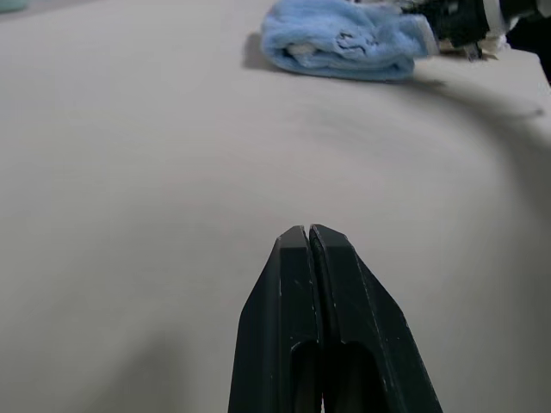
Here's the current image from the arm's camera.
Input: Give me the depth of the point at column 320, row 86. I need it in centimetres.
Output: Close to 32.7 centimetres.
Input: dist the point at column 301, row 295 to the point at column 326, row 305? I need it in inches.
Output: They're about 0.2 inches apart.
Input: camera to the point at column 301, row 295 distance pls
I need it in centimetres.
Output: It's 6.5 centimetres away.
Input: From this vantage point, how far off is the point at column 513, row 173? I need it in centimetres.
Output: That's 25.0 centimetres.
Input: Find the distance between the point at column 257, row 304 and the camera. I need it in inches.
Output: Around 2.6 inches.
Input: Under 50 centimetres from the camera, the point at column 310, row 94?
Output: Yes.
